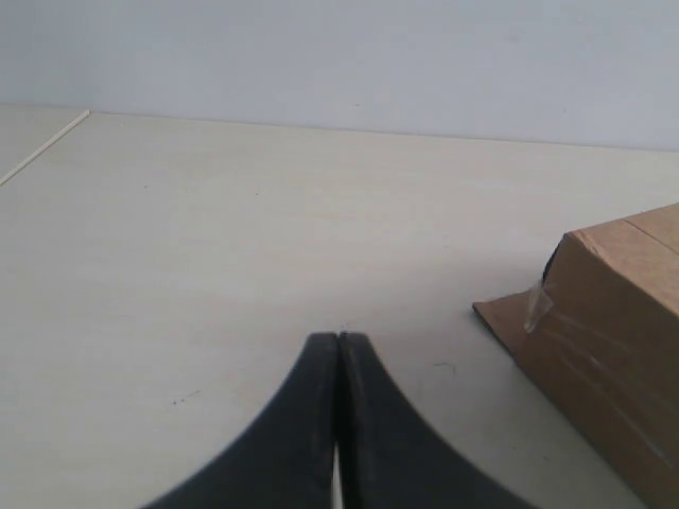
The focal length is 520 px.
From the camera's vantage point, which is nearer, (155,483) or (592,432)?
(155,483)

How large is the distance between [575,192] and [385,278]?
264 millimetres

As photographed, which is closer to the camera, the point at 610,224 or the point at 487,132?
the point at 610,224

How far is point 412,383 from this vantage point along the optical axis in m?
0.33

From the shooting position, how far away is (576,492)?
0.907 feet

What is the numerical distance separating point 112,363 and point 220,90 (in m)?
0.40

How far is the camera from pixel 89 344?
0.35 metres

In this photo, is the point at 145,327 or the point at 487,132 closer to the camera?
the point at 145,327

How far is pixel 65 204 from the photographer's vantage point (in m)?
0.49

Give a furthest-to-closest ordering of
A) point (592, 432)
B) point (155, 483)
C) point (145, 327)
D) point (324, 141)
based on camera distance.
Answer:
1. point (324, 141)
2. point (145, 327)
3. point (592, 432)
4. point (155, 483)

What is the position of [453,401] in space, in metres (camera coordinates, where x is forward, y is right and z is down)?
(0.321, 0.071, 0.104)

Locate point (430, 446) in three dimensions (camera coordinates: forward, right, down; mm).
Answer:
(74, 13, 30)

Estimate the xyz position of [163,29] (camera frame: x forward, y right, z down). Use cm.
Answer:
(59.3, -19.5, -22.7)

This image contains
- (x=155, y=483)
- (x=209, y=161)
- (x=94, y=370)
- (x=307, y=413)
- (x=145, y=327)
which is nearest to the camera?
(x=307, y=413)

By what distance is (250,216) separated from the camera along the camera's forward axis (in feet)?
1.58

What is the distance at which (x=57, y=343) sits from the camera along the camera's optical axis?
0.35 m

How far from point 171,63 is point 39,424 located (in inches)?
17.51

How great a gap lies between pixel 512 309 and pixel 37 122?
1.897 feet

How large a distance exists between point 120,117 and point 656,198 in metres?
0.62

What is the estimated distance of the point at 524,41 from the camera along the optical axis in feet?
1.94

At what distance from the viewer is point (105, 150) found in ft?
1.91

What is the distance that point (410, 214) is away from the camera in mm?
499

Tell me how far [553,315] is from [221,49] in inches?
18.62
